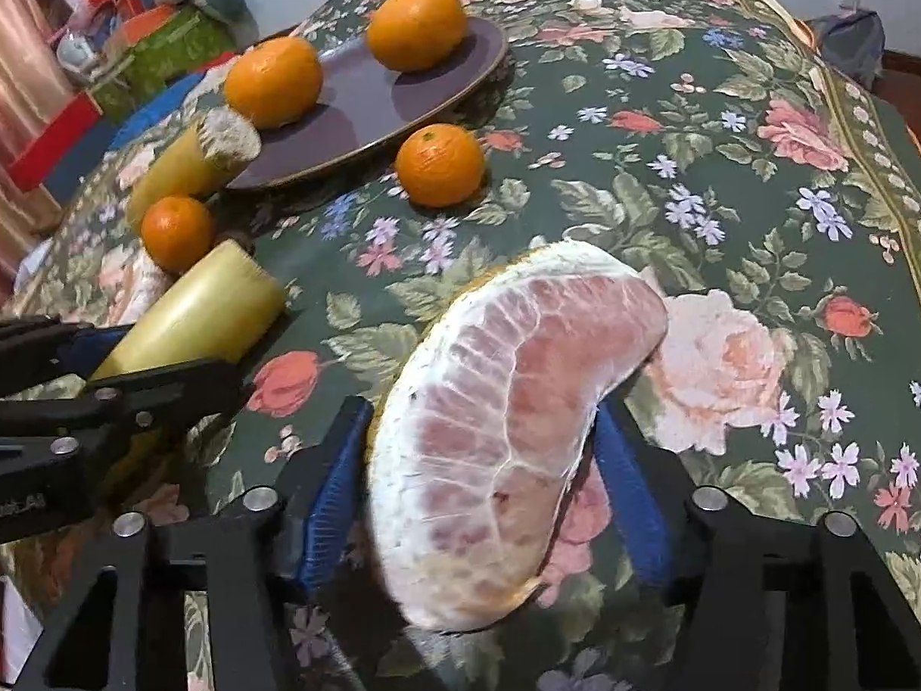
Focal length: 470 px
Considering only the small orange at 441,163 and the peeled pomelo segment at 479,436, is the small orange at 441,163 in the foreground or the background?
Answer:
The background.
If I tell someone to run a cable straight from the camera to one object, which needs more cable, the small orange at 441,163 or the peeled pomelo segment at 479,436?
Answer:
The small orange.
